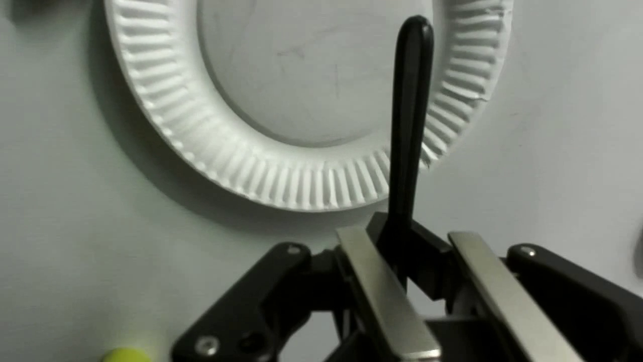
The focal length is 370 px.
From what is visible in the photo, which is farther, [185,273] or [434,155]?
[185,273]

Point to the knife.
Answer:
[411,115]

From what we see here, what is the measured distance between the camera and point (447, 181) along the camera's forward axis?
0.27 m

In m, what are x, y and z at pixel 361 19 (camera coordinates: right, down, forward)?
(0.023, -0.098, 0.221)

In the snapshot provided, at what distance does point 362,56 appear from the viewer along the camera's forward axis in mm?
229

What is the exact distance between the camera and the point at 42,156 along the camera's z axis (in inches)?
9.16

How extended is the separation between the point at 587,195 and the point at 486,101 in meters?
0.13

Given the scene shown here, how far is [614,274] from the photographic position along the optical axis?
1.055ft

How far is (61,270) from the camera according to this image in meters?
0.26

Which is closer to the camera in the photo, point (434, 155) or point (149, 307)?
point (434, 155)

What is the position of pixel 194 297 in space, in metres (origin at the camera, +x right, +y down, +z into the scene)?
(-0.099, 0.088, 0.284)

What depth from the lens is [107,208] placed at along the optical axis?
25.0 centimetres

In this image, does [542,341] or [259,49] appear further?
[259,49]

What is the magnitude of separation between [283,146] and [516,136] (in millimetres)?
164

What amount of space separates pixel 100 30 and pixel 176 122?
0.212 ft

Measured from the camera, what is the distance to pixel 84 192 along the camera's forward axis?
24.4 cm

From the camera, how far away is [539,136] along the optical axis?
0.863 ft

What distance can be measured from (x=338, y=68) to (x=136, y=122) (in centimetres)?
13.0
